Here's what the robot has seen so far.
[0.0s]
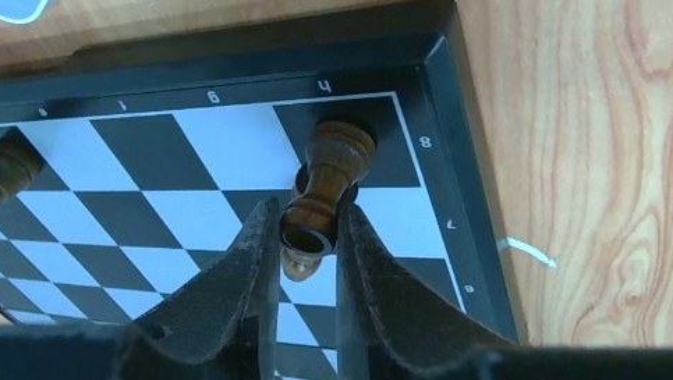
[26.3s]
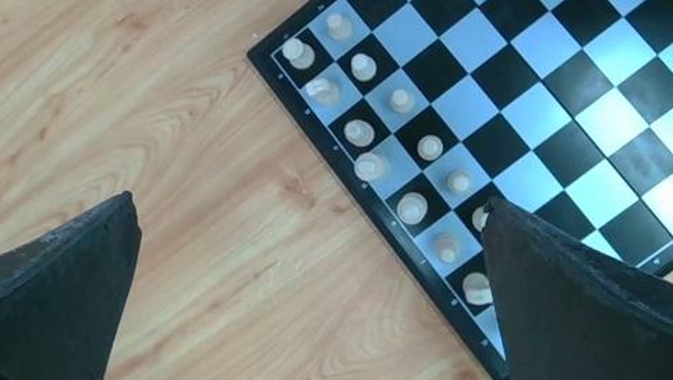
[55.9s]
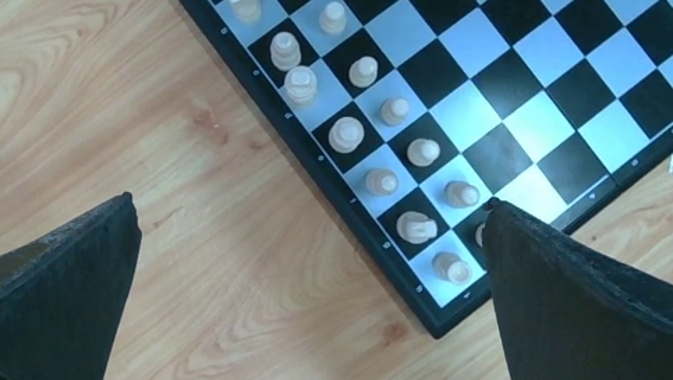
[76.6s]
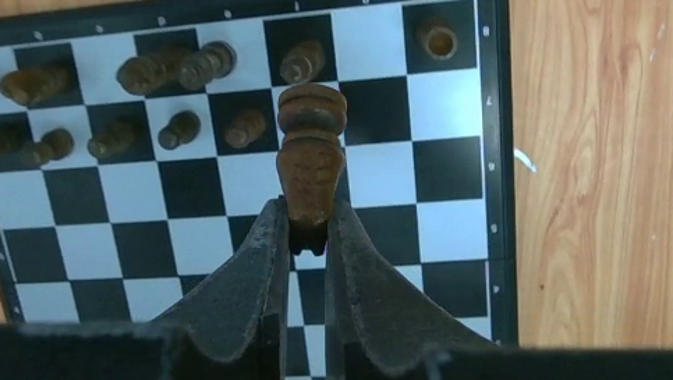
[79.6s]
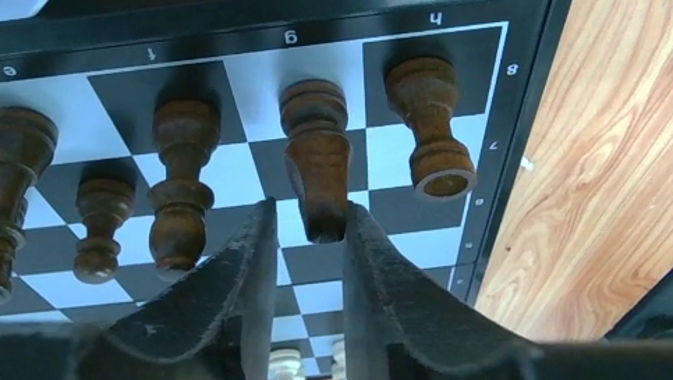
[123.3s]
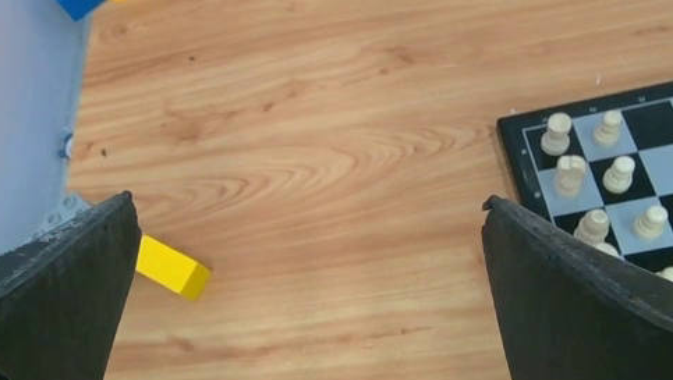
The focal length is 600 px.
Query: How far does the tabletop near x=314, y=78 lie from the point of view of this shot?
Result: 48.5 centimetres.
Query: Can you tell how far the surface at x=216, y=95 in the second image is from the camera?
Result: 43.9 centimetres.
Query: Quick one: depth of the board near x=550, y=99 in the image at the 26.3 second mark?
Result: 38.6 centimetres.
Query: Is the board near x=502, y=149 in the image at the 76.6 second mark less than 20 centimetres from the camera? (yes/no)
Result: No.
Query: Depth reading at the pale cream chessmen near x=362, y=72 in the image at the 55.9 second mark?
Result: 33.3 centimetres.
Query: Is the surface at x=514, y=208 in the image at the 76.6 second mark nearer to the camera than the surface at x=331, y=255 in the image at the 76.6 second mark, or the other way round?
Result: The surface at x=331, y=255 in the image at the 76.6 second mark.
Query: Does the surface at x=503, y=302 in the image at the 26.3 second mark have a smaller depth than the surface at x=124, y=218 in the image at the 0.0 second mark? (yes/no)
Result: Yes.
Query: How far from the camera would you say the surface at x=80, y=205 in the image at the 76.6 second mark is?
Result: 31.1 centimetres.
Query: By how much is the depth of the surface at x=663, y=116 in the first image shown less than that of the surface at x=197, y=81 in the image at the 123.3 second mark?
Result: 36.6 centimetres.
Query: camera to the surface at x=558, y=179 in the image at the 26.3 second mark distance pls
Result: 38.7 centimetres.
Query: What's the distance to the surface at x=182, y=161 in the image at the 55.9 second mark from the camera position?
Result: 36.7 centimetres.
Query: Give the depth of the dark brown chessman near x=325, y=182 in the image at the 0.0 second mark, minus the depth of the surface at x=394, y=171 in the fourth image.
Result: -14.8 centimetres.
